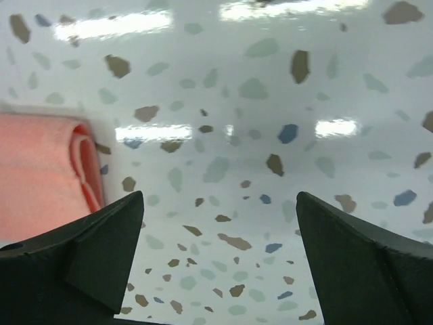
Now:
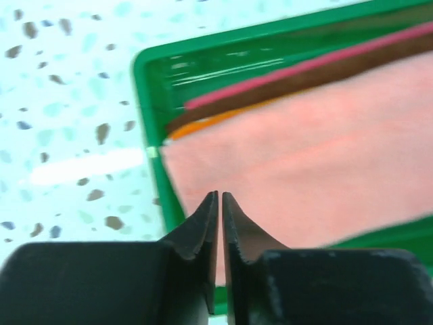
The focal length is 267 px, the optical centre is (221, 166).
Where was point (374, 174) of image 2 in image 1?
out of view
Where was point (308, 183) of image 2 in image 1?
out of view
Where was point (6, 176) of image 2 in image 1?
out of view
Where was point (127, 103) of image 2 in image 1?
out of view
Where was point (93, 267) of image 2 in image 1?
on the gripper
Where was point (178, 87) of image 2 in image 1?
out of view
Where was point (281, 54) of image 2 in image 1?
out of view
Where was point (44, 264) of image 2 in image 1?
on the gripper
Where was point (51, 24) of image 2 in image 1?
out of view
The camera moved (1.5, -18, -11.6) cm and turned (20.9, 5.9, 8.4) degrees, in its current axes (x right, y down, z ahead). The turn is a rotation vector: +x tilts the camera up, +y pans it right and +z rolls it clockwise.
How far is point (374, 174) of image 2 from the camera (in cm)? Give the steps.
Match in image 1: out of view, so can't triangulate
Estimated depth ≈ 22.0 cm
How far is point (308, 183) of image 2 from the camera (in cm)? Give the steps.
Match in image 1: out of view, so can't triangulate
Estimated depth ≈ 22.2 cm
